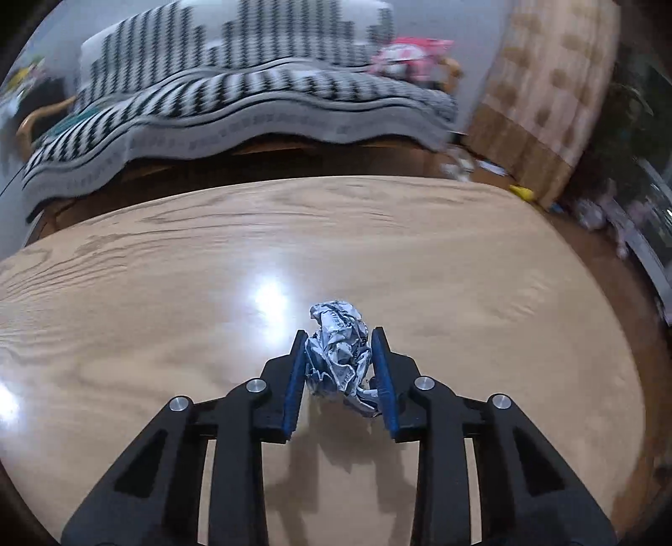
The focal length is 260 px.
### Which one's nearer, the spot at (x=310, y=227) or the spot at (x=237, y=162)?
The spot at (x=310, y=227)

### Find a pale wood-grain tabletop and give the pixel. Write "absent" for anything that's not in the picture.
(x=167, y=315)

